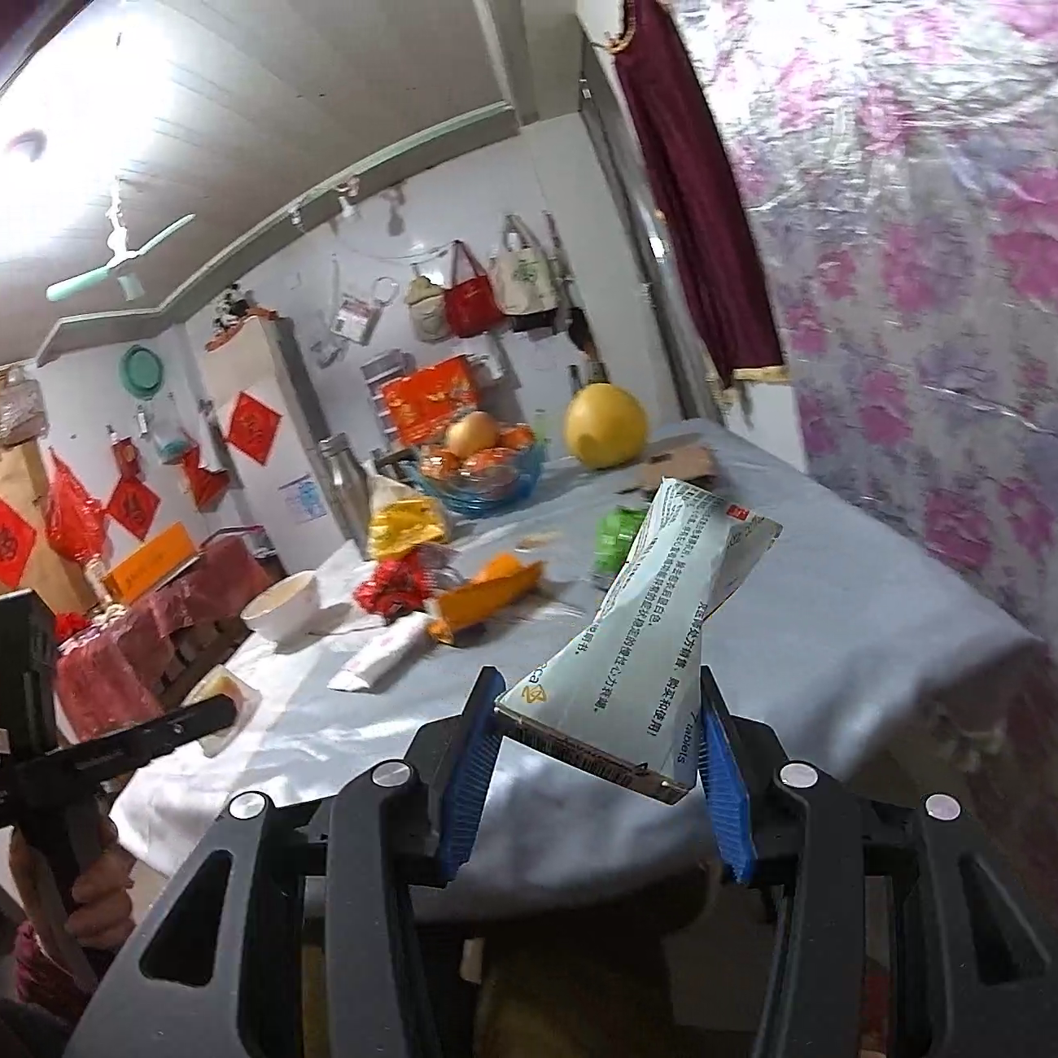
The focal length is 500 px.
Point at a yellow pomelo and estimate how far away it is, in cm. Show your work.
Location: (605, 425)
Endpoints: (564, 426), (649, 426)
Span in the image = 649 − 564 = 85 px
Physical span ≈ 13.4 cm
Distance from the camera = focal length × physical span ÷ span in the image = 500 × 13.4 ÷ 85 = 78.8 cm
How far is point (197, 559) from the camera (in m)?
1.484
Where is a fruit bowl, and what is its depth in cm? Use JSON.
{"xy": [482, 475], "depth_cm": 74.3}
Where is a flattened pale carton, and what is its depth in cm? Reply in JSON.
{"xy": [651, 634], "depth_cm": 11.9}
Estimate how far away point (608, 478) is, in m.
0.740
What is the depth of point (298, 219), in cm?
179.3
